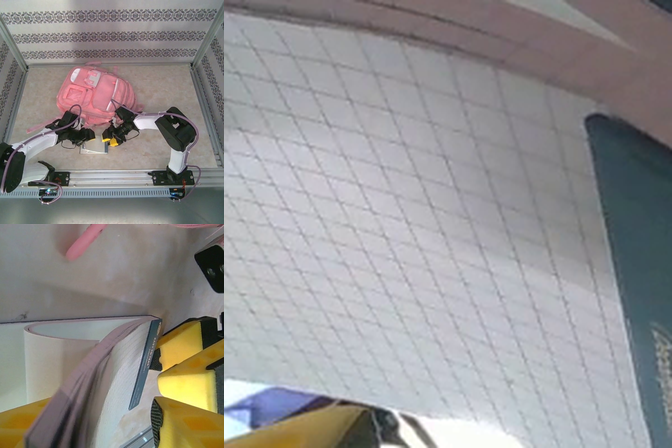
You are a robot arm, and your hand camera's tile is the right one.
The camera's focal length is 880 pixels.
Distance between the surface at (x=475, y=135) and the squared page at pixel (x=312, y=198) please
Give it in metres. Roughly 0.032 metres
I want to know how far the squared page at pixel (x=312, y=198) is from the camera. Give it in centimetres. Roughly 10.9 centimetres
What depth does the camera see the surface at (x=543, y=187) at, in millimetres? Roughly 84 millimetres
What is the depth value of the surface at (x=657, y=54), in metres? Roughly 0.070 metres
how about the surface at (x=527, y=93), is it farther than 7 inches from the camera No
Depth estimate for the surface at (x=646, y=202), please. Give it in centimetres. Roughly 7.1 centimetres
